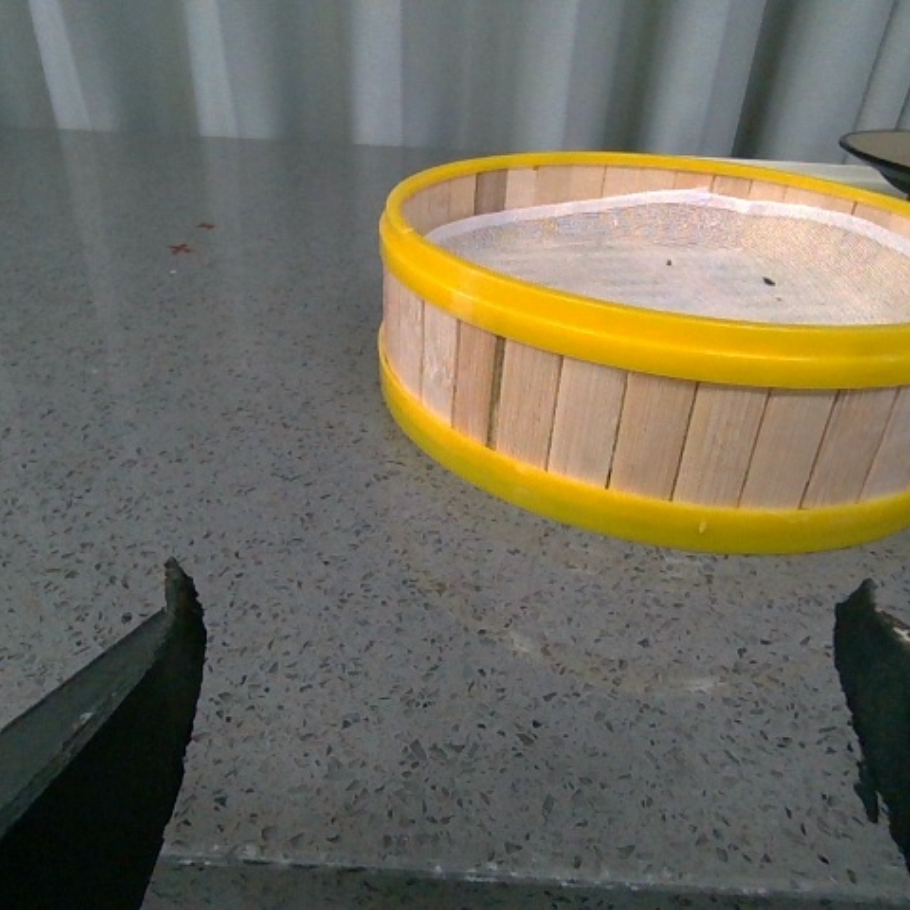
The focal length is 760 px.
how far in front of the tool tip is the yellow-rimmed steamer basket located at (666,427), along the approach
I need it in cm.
Approximately 10.0 cm.

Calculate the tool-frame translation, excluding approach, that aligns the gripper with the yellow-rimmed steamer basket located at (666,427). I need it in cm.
Move 4.9 cm to the right and 2.1 cm down.

